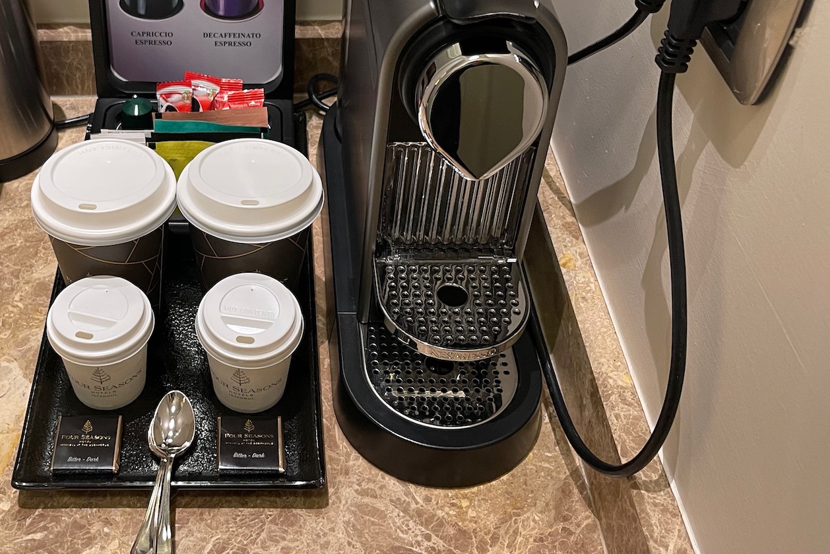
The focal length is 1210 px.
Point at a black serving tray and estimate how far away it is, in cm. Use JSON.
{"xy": [190, 380], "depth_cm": 81.0}
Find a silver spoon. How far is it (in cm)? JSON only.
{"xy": [166, 449], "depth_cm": 75.9}
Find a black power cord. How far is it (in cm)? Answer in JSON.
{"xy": [689, 17], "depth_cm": 62.0}
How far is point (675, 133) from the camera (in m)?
0.685
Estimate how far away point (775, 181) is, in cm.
59.1
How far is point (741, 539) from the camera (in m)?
0.624
